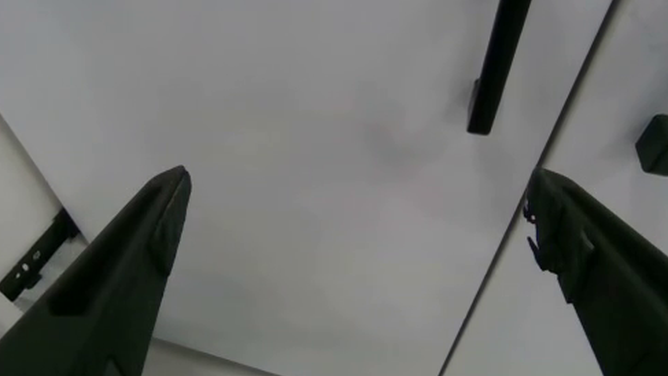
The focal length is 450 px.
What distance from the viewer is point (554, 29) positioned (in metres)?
0.193

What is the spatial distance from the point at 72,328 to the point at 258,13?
189 millimetres

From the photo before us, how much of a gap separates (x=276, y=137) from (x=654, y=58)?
197mm

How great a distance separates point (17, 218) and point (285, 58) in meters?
0.317

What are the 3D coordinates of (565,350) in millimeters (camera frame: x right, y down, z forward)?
(186, 131, 358)

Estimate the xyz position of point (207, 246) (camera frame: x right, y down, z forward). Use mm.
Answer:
(-114, 53, 400)

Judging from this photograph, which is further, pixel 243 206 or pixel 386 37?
pixel 243 206

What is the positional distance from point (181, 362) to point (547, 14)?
0.635 m

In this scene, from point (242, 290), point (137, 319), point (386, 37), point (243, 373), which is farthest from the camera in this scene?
point (243, 373)

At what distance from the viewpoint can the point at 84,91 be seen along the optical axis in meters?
0.297

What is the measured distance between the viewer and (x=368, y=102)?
24.5cm

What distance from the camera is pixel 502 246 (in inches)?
11.66

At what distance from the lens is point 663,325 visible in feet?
0.241

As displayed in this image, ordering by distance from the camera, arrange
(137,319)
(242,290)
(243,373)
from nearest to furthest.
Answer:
1. (137,319)
2. (242,290)
3. (243,373)

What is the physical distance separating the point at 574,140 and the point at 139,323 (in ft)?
0.719

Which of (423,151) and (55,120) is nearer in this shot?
(423,151)

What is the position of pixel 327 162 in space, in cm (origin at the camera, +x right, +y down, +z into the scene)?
(-0.5, -1.6, 28.6)

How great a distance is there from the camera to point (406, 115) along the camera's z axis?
24.5cm

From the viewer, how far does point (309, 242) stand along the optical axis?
351 millimetres

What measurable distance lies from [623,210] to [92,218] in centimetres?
43.4

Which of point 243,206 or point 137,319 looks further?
point 243,206

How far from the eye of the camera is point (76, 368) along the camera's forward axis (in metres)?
0.066

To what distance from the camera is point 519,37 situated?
0.187m
